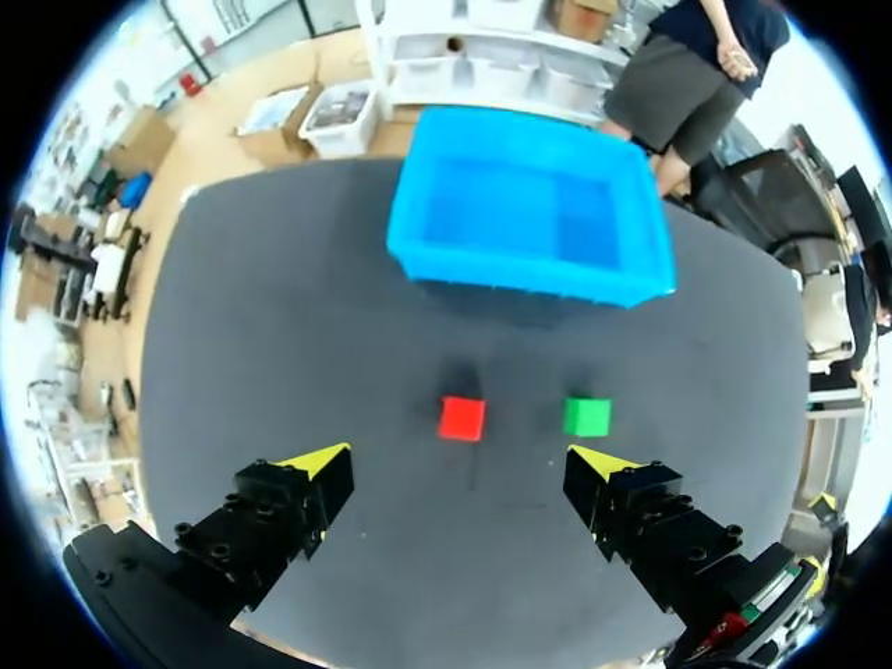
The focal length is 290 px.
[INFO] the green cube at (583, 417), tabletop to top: 0.028 m
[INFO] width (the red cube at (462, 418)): 0.032 m
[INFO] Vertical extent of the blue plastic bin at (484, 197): 0.072 m
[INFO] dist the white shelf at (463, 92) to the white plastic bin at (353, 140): 0.537 m
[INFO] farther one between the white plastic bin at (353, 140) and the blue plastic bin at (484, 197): the white plastic bin
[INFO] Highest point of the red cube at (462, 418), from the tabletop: 0.028 m
